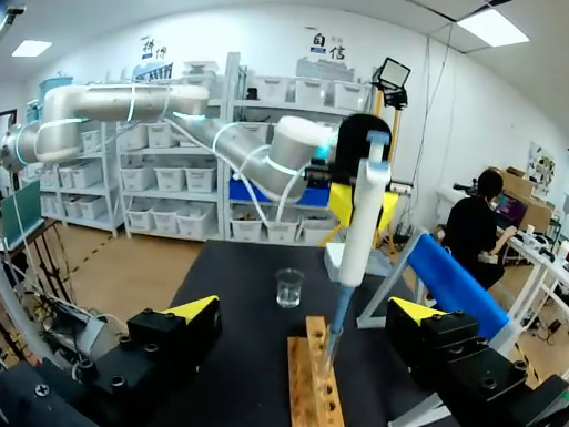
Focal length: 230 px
<question>Give an estimate of the distance between the spot at pixel (364, 369) and the spot at pixel (130, 190). (in metres) Just the number.</question>
<answer>2.44</answer>
<question>Depth reading at the spot at pixel (176, 239) in metres? Just the number.</question>
<answer>2.30</answer>
<question>The spot at pixel (474, 141) and the spot at pixel (355, 388): which is further from the camera?</question>
<answer>spot at pixel (474, 141)</answer>
<question>Is the gap between the camera and the spot at pixel (407, 134) smaller than 1.3 m? (yes/no)</question>
<answer>No.</answer>
<question>What is the distance between the camera and the spot at pixel (130, 190) in metres? Just the number.</question>
<answer>2.00</answer>
<question>Find the distance between the spot at pixel (474, 141) and the spot at pixel (176, 239). (in metres) Just the number.</question>
<answer>3.80</answer>
